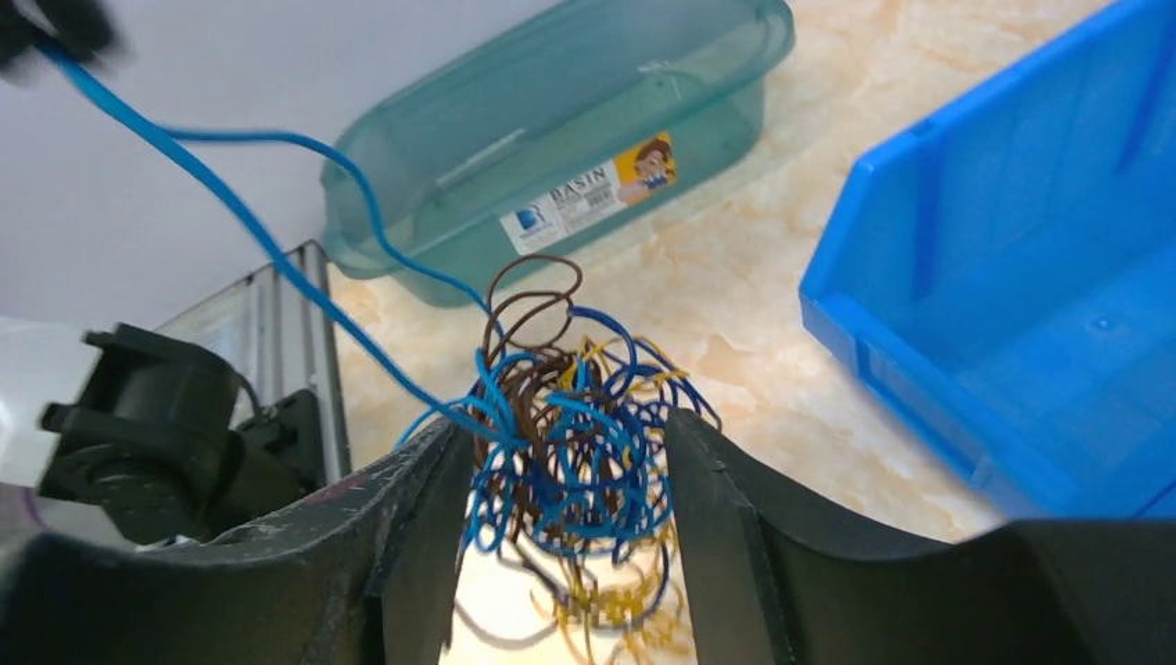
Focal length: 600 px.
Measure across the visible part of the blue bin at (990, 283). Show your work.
Actual span ≈ 17.2 cm
Edge pixels: (988, 82), (988, 496)
Span in the image = 496 - 82 = 414 px
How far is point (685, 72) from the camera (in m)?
0.55
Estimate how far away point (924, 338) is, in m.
0.31
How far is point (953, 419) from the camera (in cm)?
23.1
